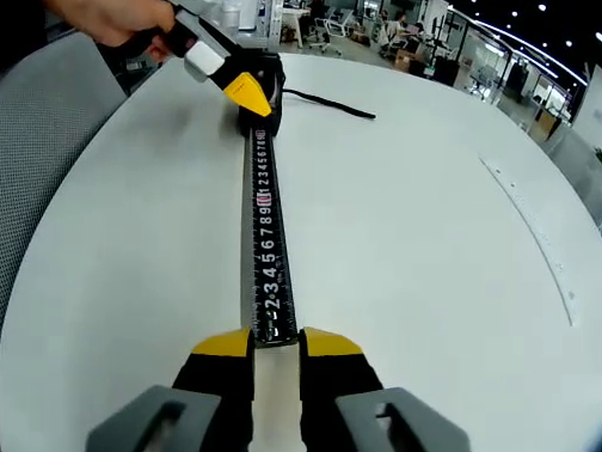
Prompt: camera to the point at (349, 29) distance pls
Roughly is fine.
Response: About 171 in.

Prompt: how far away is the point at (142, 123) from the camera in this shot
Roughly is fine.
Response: About 10 in.

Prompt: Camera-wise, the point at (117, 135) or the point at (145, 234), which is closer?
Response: The point at (145, 234).

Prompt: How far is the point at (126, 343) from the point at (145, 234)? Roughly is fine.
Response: About 3 in.

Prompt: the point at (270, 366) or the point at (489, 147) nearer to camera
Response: The point at (270, 366).

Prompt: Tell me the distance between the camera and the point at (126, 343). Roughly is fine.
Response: About 5 in.

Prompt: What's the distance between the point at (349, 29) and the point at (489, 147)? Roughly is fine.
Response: About 230 in.

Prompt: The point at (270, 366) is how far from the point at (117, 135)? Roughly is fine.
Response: About 12 in.

